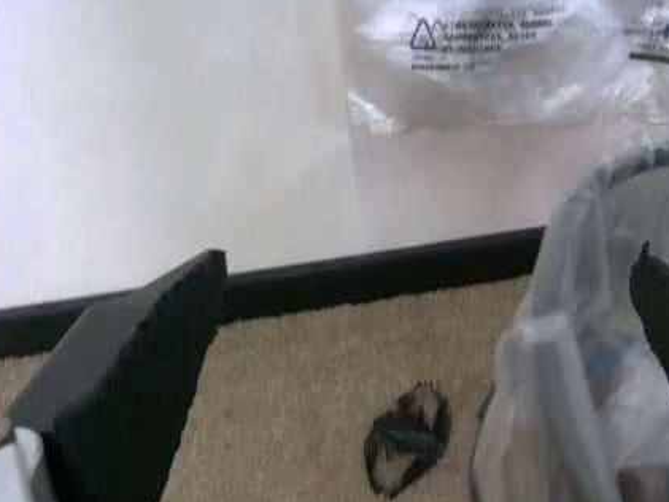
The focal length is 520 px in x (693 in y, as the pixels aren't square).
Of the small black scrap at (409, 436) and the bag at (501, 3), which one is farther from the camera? the small black scrap
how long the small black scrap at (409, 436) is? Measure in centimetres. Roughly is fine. about 10 cm
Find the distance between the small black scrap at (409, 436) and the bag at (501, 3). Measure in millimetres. about 297 mm
